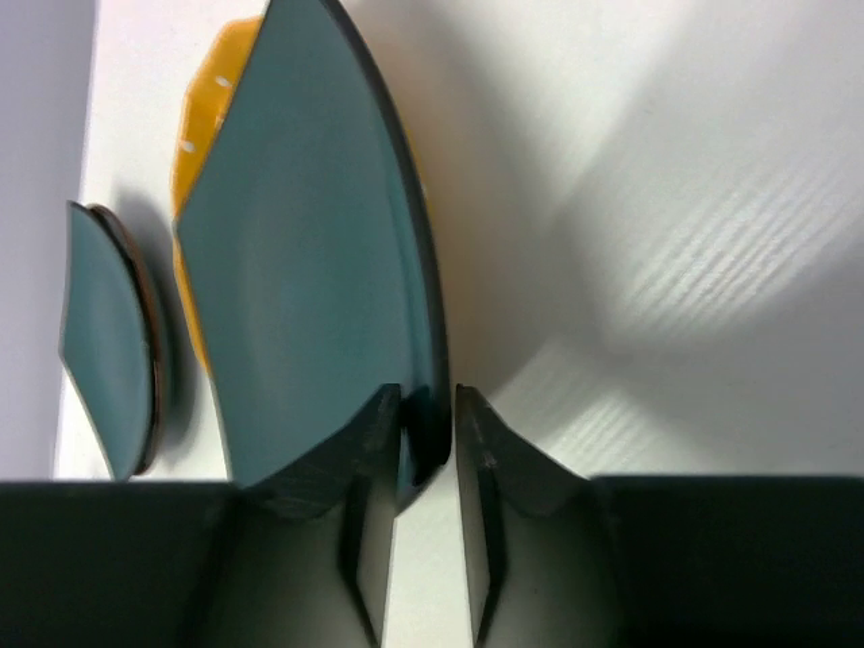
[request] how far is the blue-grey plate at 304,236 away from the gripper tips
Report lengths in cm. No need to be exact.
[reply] 8 centimetres
